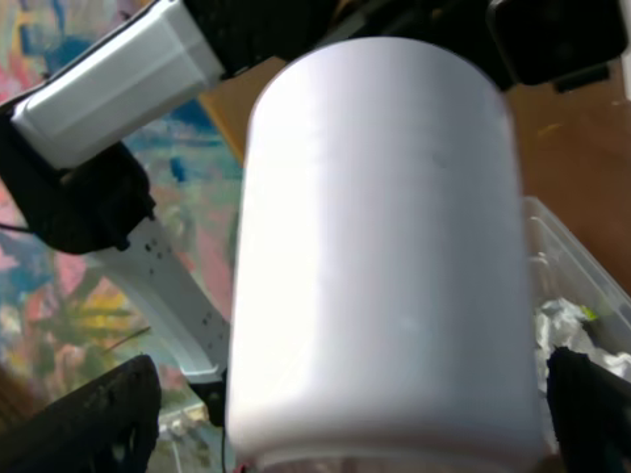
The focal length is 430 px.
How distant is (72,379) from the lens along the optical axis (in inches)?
57.41

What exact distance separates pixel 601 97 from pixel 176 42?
944 millimetres

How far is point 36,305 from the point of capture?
51.81 inches

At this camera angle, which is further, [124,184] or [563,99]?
[563,99]

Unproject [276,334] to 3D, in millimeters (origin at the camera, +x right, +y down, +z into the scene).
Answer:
(-7, 18, 77)

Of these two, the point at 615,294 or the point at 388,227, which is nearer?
the point at 388,227

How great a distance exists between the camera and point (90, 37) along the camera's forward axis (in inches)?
37.31

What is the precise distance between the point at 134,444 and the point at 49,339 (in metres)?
1.54

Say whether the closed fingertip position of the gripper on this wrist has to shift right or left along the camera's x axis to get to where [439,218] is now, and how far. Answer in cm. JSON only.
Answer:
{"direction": "right", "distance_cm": 1.7}

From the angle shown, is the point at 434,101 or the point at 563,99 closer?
the point at 434,101

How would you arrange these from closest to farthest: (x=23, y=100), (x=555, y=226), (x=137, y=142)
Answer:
(x=23, y=100) < (x=555, y=226) < (x=137, y=142)

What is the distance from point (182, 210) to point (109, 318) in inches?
19.65

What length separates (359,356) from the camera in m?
0.07

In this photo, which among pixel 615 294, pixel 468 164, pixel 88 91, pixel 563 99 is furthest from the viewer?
pixel 563 99

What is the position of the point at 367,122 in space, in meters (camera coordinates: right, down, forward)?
(0.011, -0.024, 0.090)

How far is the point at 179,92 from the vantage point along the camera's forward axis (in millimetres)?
281

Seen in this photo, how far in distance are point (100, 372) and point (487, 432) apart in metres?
1.61

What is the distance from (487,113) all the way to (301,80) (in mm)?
45

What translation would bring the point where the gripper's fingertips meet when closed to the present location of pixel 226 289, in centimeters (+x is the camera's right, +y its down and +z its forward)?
(-24.7, 11.1, 109.4)

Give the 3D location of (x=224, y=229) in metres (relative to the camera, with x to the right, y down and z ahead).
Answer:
(-0.229, -0.018, 1.099)

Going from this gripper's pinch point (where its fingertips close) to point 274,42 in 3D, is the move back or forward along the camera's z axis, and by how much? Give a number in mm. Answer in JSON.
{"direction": "forward", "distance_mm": 147}

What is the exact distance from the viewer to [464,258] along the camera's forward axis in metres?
0.08

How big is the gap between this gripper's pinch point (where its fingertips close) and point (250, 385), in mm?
26

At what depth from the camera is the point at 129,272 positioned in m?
0.40

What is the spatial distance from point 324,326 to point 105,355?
5.015 ft

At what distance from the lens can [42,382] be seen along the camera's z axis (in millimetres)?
1474

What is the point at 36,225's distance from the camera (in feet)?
1.16
